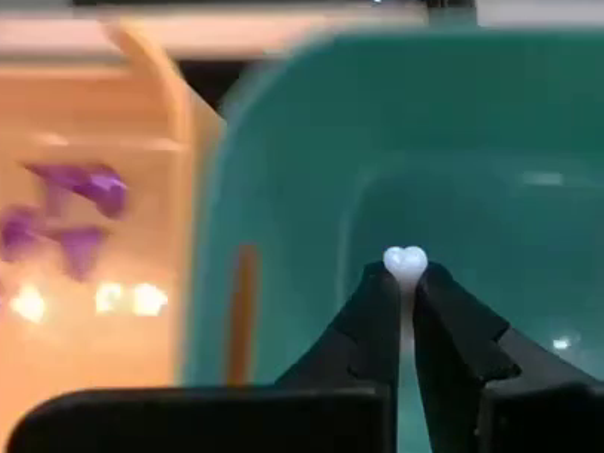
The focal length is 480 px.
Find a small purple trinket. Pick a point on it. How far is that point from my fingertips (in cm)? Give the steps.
Where the fingertips would meet: at (413, 284), depth ≈ 10.9 cm
Small purple trinket: at (82, 239), depth ≈ 19.8 cm
Forward = object depth − fingertip depth = 19.8 − 10.9 = 8.9 cm
Right of the fingertips ≈ -12.9 cm
Down from the fingertips ≈ -0.3 cm
Total distance = √(forward² + right² + down²) = √(8.9² + (-12.9)² + (-0.3)²) = 15.7 cm
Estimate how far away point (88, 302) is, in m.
0.197
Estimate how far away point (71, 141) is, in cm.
19.7
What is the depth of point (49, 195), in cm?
20.2
